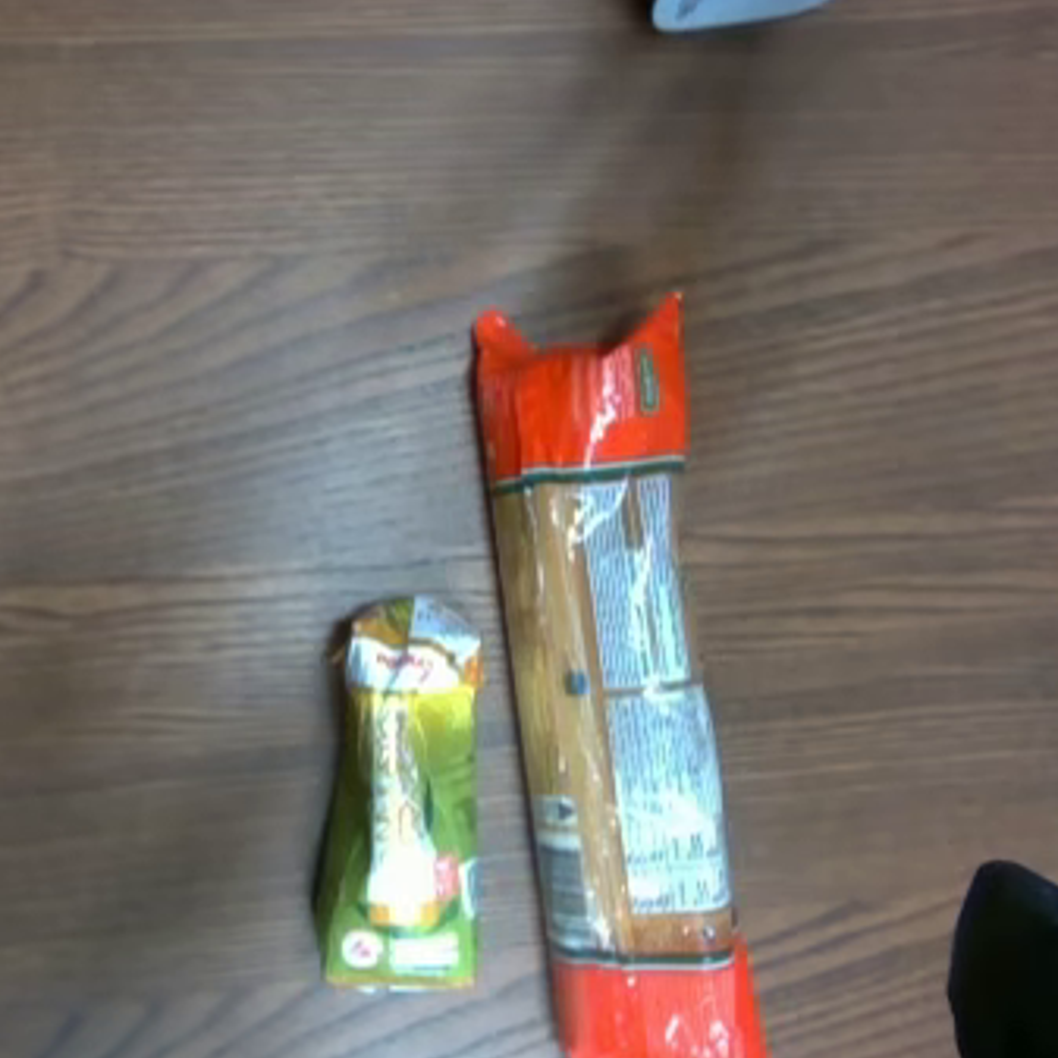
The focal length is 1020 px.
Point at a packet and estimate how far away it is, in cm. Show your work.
Location: (579, 403)
Opposite edges: (519, 720), (703, 699)
Apparent size = sqrt((703 - 519)^2 + (720 - 699)^2) = 185 px
Physical size: about 6.8 cm
Distance from the camera = focal length * physical size / apparent size = 1020 * 6.8 / 185 = 37.5 cm
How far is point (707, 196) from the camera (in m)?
0.431
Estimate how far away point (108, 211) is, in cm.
39.7
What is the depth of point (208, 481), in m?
0.399
